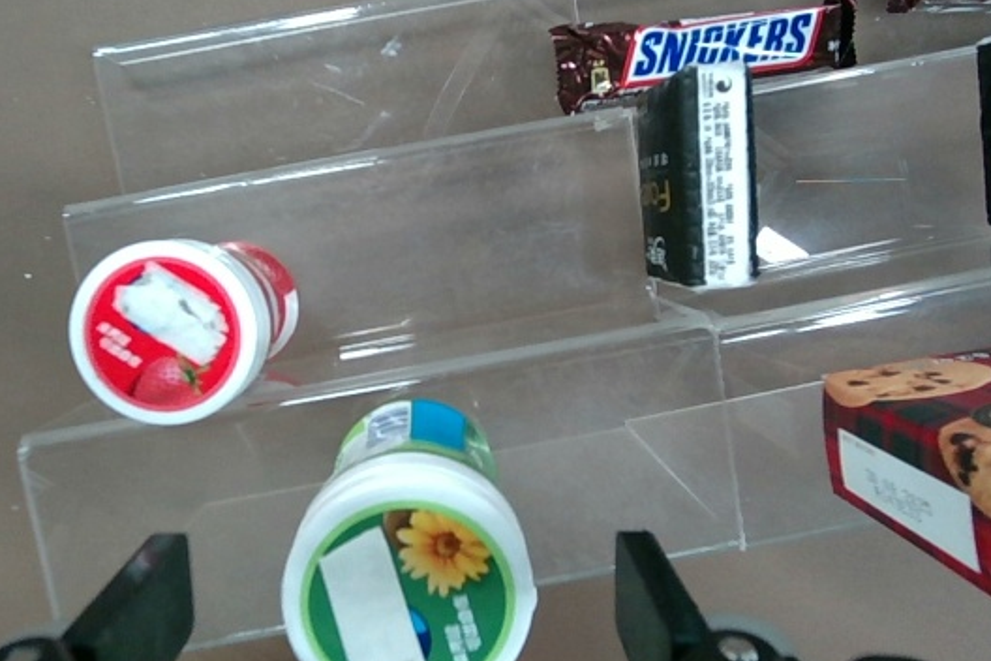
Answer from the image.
Prompt: Under 2.1 centimeters from my fingertips to the small white green-lidded gum can located at [408, 592]? True or false?
Response: True

